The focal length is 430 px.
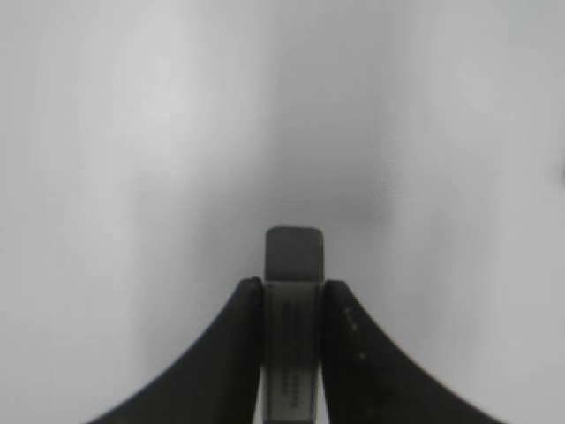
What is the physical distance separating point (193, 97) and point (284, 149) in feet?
0.121

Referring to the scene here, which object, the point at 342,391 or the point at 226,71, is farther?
the point at 226,71

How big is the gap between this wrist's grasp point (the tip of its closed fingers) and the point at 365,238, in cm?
6.1

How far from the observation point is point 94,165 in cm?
15.5

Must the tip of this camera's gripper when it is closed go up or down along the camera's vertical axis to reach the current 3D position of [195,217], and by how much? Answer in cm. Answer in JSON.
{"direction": "up", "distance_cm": 2.4}

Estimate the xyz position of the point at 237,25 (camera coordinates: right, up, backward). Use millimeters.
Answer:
(-15, 57, -145)

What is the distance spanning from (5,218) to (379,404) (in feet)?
0.487

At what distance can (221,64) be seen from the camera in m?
0.149

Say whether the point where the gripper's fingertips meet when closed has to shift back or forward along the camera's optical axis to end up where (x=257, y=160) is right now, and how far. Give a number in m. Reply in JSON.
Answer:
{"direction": "forward", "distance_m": 0.038}

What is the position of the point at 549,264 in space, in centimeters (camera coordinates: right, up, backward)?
(11.0, -2.8, -18.0)

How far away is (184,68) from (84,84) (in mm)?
34

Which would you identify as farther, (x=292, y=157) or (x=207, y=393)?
(x=292, y=157)

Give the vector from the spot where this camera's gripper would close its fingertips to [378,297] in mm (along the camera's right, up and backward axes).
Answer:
(37, -9, -58)

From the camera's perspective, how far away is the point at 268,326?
0.366ft

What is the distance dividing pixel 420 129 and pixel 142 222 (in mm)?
108

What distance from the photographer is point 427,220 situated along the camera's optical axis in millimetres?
171

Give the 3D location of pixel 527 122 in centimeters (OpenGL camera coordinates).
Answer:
(9.1, 2.8, -16.3)

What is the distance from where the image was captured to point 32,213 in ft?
0.519

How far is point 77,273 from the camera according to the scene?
0.165m

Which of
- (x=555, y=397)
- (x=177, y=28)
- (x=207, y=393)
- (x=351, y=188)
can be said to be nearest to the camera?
(x=207, y=393)

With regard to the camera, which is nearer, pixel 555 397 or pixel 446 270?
pixel 446 270

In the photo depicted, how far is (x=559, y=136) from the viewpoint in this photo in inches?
6.50

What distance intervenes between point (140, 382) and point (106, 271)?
5.0cm

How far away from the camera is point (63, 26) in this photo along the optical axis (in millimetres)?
142

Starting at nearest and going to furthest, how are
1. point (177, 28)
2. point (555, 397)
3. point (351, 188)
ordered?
point (177, 28), point (351, 188), point (555, 397)

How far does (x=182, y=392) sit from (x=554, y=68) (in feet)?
0.536

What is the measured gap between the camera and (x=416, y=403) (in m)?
0.066
